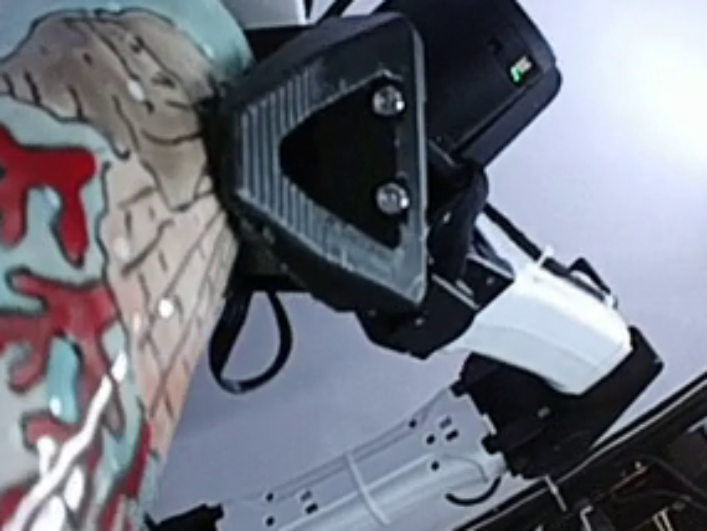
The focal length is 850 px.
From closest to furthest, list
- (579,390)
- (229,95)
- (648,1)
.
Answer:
(229,95) < (579,390) < (648,1)

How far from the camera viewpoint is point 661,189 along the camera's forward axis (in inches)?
30.56

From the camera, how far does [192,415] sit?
0.795m

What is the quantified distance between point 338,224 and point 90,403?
0.267ft

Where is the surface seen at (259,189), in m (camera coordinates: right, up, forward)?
(-0.015, 0.012, 0.135)

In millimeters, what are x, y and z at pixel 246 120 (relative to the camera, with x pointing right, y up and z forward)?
(-17, 23, 131)

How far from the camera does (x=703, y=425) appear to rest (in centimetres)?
85.3

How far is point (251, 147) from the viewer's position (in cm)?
13.3

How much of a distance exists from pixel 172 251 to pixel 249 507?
1.611ft

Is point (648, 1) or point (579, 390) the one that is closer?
point (579, 390)

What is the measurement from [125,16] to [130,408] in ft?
0.207

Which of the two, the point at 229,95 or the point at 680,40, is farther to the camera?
the point at 680,40

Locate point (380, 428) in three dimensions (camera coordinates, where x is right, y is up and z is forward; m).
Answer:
(0.028, -0.159, 0.827)

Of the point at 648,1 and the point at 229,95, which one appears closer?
the point at 229,95

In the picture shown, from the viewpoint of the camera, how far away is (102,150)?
4.11 inches

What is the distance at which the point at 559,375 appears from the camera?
1.589ft

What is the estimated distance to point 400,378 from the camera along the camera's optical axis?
0.808 meters

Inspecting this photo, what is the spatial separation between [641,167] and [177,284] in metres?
0.723

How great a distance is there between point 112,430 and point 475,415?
0.492 metres

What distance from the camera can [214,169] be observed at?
0.130 metres

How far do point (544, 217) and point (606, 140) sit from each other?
3.58 inches

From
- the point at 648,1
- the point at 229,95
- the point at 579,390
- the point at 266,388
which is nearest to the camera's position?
the point at 229,95

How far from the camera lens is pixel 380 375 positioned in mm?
804
